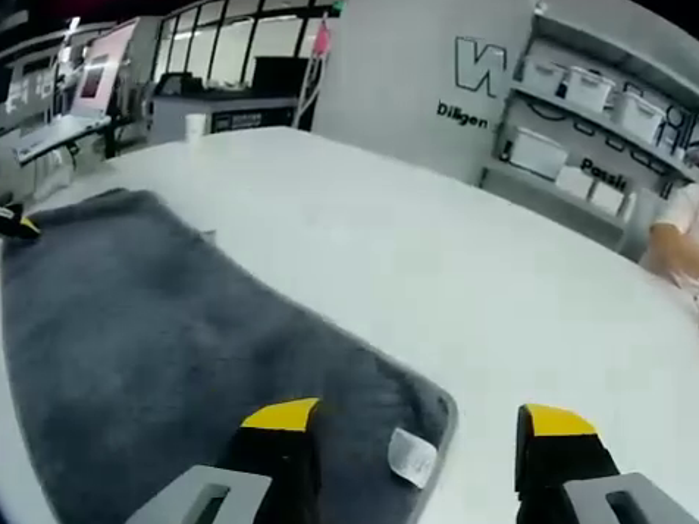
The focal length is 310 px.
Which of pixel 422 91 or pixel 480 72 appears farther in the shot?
pixel 422 91

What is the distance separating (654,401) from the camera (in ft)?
0.734

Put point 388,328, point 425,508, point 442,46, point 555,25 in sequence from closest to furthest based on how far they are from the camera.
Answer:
point 425,508 < point 388,328 < point 555,25 < point 442,46

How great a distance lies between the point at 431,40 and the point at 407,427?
2.860 meters

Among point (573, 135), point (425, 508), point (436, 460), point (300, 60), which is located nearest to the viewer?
point (425, 508)

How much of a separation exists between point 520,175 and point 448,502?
206.4cm

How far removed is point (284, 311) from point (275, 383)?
0.087 meters

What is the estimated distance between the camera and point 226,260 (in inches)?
14.13

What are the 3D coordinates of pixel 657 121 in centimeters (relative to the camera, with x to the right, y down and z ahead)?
(179.2, -89.8, 101.5)

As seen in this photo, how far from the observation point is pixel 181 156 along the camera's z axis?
0.700 metres

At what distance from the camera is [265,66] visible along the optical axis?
3.327 meters

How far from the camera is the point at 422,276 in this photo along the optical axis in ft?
1.333

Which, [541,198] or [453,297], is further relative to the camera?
[541,198]

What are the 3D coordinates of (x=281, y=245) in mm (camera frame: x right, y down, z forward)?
(-93, -22, 415)

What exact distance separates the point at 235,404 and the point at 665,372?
58.0 cm

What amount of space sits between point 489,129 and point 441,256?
7.406ft

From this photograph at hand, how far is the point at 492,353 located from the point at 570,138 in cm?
244.8

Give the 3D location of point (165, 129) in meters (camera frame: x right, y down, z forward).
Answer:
(-1.782, -1.190, 2.333)

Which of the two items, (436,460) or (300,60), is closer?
(436,460)

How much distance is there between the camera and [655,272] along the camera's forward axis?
0.630 metres

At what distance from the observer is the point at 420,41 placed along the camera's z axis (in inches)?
85.10

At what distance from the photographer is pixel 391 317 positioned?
12.87 inches

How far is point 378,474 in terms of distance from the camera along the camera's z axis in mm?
177
